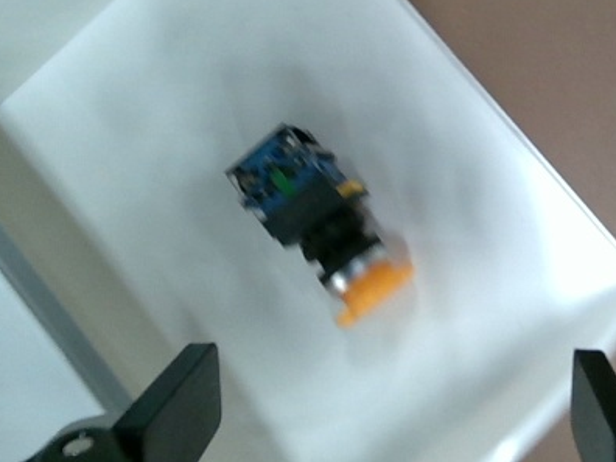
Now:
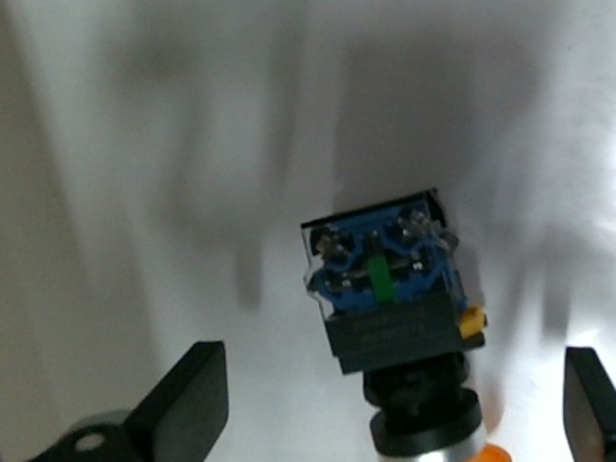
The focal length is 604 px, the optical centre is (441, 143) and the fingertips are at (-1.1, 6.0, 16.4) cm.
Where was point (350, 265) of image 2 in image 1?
[262, 184]
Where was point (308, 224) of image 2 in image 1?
[230, 172]
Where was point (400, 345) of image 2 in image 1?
[308, 214]
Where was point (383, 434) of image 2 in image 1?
[321, 270]
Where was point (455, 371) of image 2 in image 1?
[348, 216]
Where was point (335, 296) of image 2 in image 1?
[261, 205]
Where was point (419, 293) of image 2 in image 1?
[307, 180]
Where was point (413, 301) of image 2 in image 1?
[306, 186]
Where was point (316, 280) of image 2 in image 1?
[248, 202]
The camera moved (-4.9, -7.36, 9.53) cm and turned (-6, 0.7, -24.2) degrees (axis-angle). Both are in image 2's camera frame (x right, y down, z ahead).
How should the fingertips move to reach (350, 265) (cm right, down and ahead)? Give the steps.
Same point in image 1: (262, 184)
Lens distortion: small
With the camera's turn undone = (262, 184) rotated by (6, -0.7, 24.2) degrees = (265, 43)
Disparity in y = 43 - 265 = -222 px
Pixels from centre = 43 - 143 = -100 px
Depth = (focal length × move down - pixels from centre × move ahead) / disparity = (604 × (-7.36) - (-100) × 9.53) / (-222) = (-4445.44 - (-953)) / (-222) = -3492.44 / (-222) = 15.7 cm
Right of the camera = (x - centre x) × depth / focal length = (350 - 441) × 15.7 / 604 = -2.4 cm
Down from the camera = (y - centre y) × depth / focal length = (265 - 143) × 15.7 / 604 = 3.2 cm
From the fingertips = (right, down, depth) - fingertips = (-2.4, 3.2, 15.7) - (-1.1, 6.0, 16.4) = (-1.3, -2.8, -0.7) cm
Would the fingertips close on that exact spot? no
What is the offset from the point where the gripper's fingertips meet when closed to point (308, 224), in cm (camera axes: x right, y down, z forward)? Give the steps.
Same point in image 1: (230, 172)
Lens distortion: small
With the camera's turn undone = (230, 172) rotated by (6, -0.7, 24.2) degrees = (240, 19)
Disparity in y = 19 - 224 = -205 px
Pixels from centre = 19 - 143 = -124 px
Depth = (focal length × move down - pixels from centre × move ahead) / disparity = (604 × (-7.36) - (-124) × 9.53) / (-205) = (-4445.44 - (-1181.72)) / (-205) = -3263.72 / (-205) = 15.9 cm
Right of the camera = (x - centre x) × depth / focal length = (308 - 441) × 15.9 / 604 = -3.5 cm
Down from the camera = (y - centre y) × depth / focal length = (224 - 143) × 15.9 / 604 = 2.1 cm
From the fingertips = (right, down, depth) - fingertips = (-3.5, 2.1, 15.9) - (-1.1, 6.0, 16.4) = (-2.4, -3.9, -0.5) cm
Would the fingertips close on that exact spot? no
